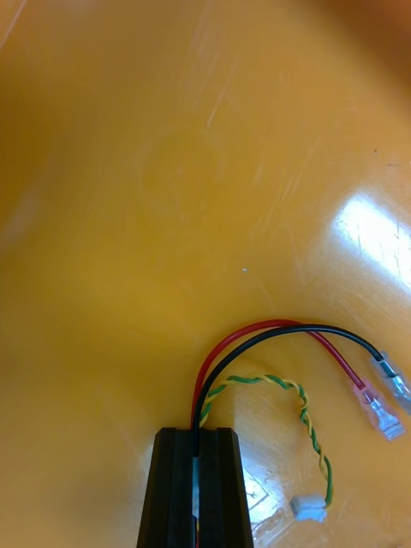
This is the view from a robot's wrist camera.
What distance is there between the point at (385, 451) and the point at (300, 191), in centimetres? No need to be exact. 9
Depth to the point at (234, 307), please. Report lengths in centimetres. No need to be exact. 9
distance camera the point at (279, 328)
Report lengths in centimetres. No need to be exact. 9
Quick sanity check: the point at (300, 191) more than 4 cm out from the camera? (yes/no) Yes.
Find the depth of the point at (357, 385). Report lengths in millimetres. 98
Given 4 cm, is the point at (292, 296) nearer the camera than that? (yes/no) No.
